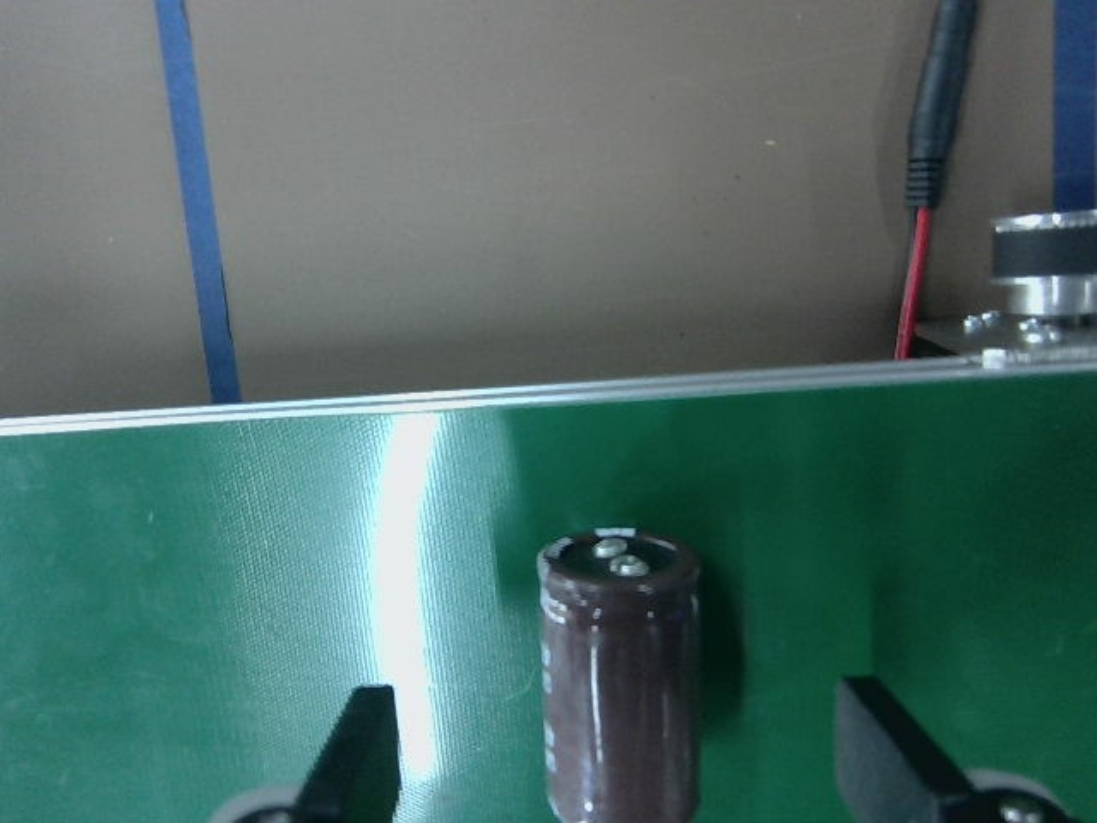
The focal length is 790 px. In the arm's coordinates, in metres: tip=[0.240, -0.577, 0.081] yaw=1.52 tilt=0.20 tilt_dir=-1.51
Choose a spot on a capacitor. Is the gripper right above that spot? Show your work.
Capacitor: at (621, 686)
Where the gripper would land: (612, 704)
Gap right in the picture ≈ 0.003 m
Gap up in the picture ≈ 0.009 m
Picture right, in the arm's axes = (cos(yaw), sin(yaw)) = (cos(1.52), sin(1.52)) = (0.051, 0.999)
Picture up, in the arm's axes = (-sin(yaw), cos(yaw)) = (-0.999, 0.051)
Move = gap right * picture right + gap up * picture up = 0.003 * (0.051, 0.999) + 0.009 * (-0.999, 0.051) = (-0.009, 0.003) m
Target = tip + move = (0.240, -0.577) + (-0.009, 0.003) = (0.231, -0.574) m
Length of the move = sqrt((-0.009)^2 + 0.003^2) = 0.009 m
Lined up (within 0.02 m)? 0.009 < 0.02, so yes
